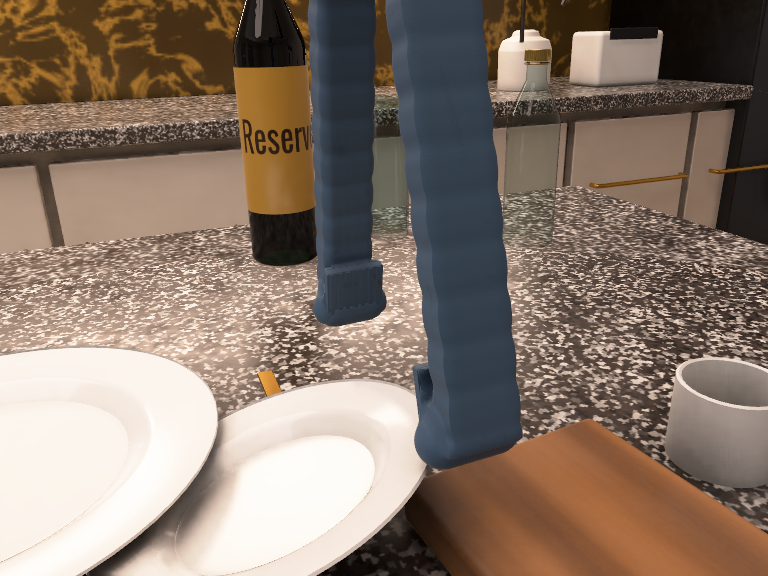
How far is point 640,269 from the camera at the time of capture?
69.3 cm

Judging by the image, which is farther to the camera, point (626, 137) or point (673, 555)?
point (626, 137)

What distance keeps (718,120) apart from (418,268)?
2.64 m

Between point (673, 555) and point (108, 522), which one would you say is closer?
point (673, 555)

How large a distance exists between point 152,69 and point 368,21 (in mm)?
2388

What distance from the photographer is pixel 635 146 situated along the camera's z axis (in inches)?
94.31

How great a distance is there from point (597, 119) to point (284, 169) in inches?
74.75

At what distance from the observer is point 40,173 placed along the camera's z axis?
176.3cm

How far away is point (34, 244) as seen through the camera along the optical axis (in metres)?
1.77

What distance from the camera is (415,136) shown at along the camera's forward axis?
0.25 m

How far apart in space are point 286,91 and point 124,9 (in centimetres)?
206.6

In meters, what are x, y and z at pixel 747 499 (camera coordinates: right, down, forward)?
(0.197, 0.114, 0.353)

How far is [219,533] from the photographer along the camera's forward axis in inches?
12.60

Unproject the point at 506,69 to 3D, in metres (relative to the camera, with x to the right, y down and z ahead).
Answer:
(0.449, -0.801, 2.391)

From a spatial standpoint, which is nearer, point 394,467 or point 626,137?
point 394,467

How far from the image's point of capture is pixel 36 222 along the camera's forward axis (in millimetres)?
1755

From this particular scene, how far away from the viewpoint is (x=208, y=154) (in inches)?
73.16

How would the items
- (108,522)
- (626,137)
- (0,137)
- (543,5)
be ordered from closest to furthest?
(108,522) < (0,137) < (626,137) < (543,5)

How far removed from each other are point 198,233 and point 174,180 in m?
1.07

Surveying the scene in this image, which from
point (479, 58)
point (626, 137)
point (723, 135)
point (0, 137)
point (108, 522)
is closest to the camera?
point (479, 58)

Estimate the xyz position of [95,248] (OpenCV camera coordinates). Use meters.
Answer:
(-0.357, -0.049, 0.807)

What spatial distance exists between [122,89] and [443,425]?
2526mm

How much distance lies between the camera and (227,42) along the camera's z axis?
2.52 metres
